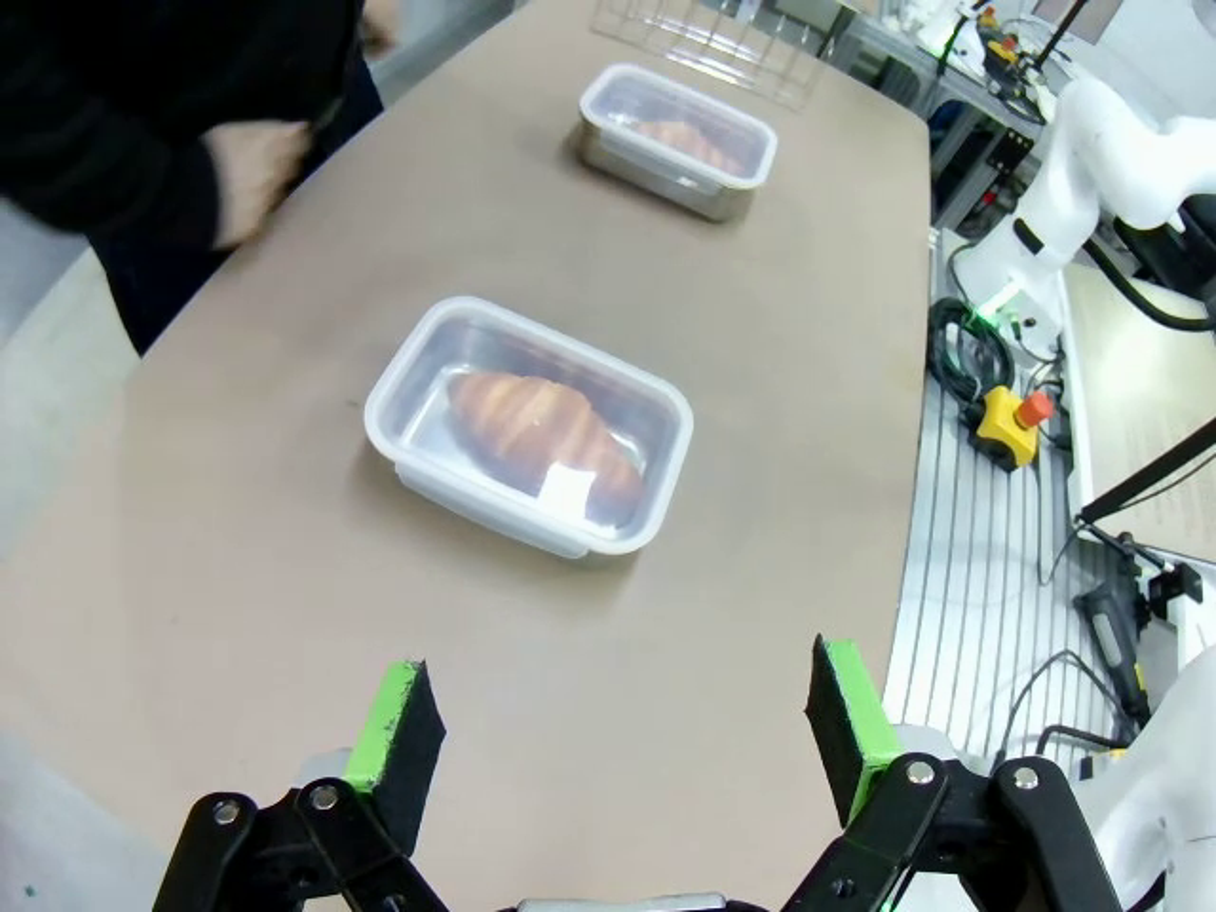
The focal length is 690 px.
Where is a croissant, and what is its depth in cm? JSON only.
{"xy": [525, 426], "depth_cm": 43.9}
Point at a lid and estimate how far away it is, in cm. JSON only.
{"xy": [652, 113], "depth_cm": 67.0}
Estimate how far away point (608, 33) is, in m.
0.789
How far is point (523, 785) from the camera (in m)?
0.373
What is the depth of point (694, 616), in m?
0.451
